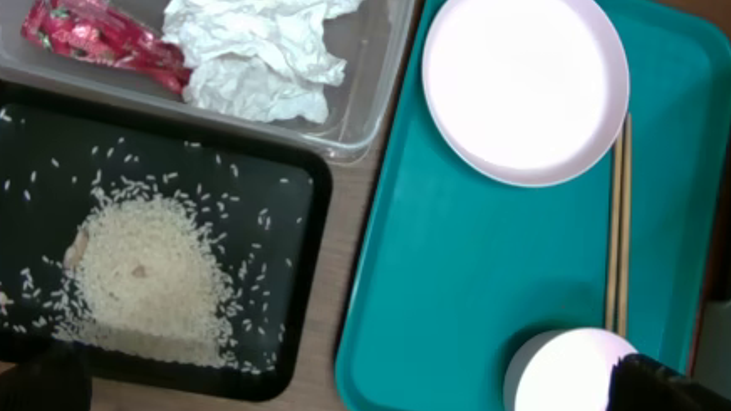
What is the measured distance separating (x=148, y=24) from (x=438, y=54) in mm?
236

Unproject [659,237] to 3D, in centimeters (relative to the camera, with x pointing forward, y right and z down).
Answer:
(50.2, 26.8, 2.9)

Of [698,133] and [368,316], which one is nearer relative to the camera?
[368,316]

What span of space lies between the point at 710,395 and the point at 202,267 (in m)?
0.389

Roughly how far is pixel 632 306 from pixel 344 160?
11.39 inches

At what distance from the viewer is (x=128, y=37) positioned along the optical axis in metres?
0.396

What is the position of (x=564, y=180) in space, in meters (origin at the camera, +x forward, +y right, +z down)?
(0.468, 0.169, -0.022)

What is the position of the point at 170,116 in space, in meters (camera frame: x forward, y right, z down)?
(0.403, -0.147, -0.067)

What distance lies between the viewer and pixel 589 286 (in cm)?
48.7

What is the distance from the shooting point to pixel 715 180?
0.505m

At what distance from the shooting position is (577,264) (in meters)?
0.486

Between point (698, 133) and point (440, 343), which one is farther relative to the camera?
point (698, 133)

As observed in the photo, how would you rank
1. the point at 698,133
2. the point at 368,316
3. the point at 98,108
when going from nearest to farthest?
1. the point at 98,108
2. the point at 368,316
3. the point at 698,133

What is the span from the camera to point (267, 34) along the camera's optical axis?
404 millimetres

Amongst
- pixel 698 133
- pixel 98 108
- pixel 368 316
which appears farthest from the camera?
pixel 698 133

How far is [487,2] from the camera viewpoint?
469mm

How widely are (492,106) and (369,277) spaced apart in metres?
0.181

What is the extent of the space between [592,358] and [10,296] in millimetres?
461

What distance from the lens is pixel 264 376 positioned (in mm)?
434

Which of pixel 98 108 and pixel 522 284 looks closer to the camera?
pixel 98 108

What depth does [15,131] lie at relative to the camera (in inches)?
15.72

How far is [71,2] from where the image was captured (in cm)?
38.6

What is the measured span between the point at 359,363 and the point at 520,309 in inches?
5.74
